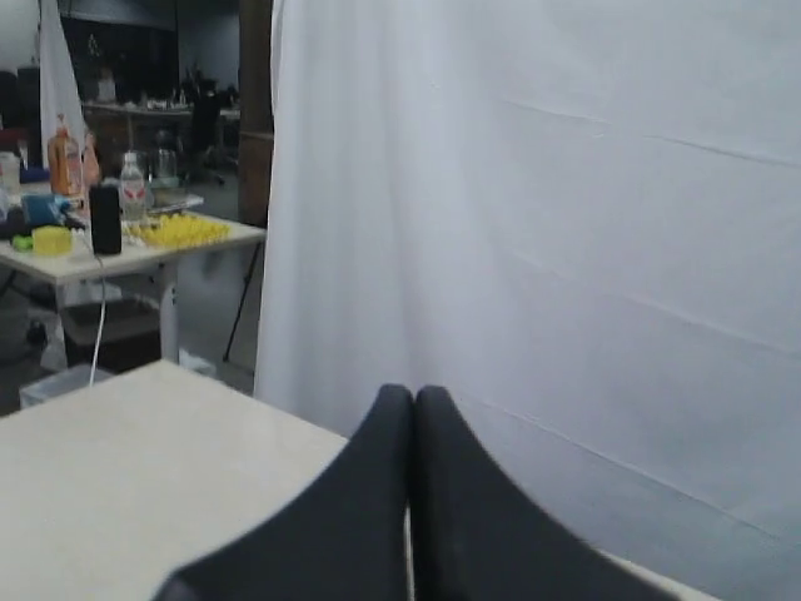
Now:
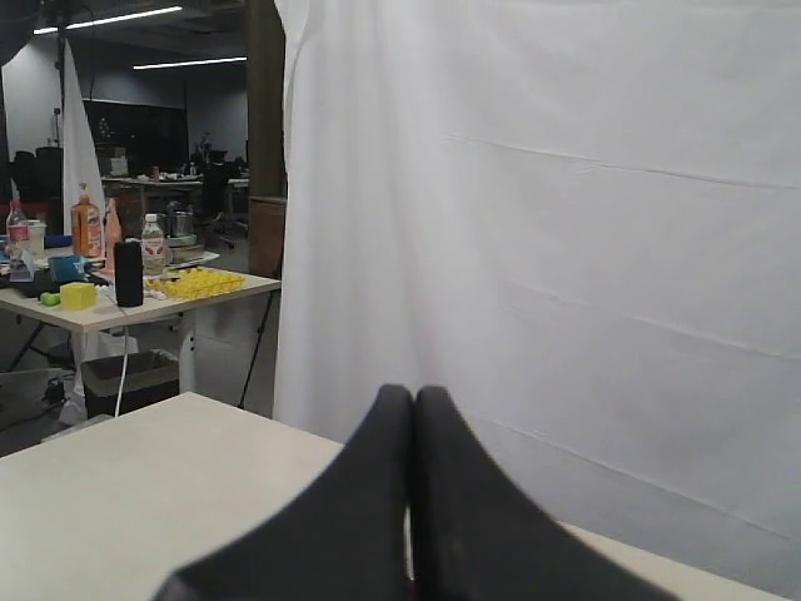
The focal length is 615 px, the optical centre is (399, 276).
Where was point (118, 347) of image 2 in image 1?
[98, 292]
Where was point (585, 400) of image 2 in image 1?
[582, 386]
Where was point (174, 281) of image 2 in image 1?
[154, 228]
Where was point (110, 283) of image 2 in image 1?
[87, 228]
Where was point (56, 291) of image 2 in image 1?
[29, 235]
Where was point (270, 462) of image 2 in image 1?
[247, 448]
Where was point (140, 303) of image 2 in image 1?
[118, 251]
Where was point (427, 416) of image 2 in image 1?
on the gripper
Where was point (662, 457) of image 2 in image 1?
[658, 451]
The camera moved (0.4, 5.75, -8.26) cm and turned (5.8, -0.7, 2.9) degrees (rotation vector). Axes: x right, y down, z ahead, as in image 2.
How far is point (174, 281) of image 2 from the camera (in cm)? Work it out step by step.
In image 1: (154, 228)
Lens distortion: small
Without the rotation = (154, 228) rotated by (-5.8, 0.7, -2.9) degrees = (163, 303)
Disparity in y = 303 − 281 = 22 px
Pixels from centre = 303 − 276 = 27 px
Depth = (focal length × move down − pixels from centre × move ahead) ÷ disparity = (615 × 5.75 − 27 × (-8.26)) ÷ 22 = (3536.25 − (-223.02)) ÷ 22 = 3759.27 ÷ 22 = 170.9 cm
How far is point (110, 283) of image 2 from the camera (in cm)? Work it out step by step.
In image 1: (87, 228)
Lens distortion: small
Without the rotation = (87, 228) rotated by (-5.8, 0.7, -2.9) degrees = (96, 306)
Disparity in y = 306 − 283 = 23 px
Pixels from centre = 306 − 276 = 30 px
Depth = (focal length × move down − pixels from centre × move ahead) ÷ disparity = (615 × 5.75 − 30 × (-8.26)) ÷ 23 = (3536.25 − (-247.8)) ÷ 23 = 3784.05 ÷ 23 = 164.5 cm
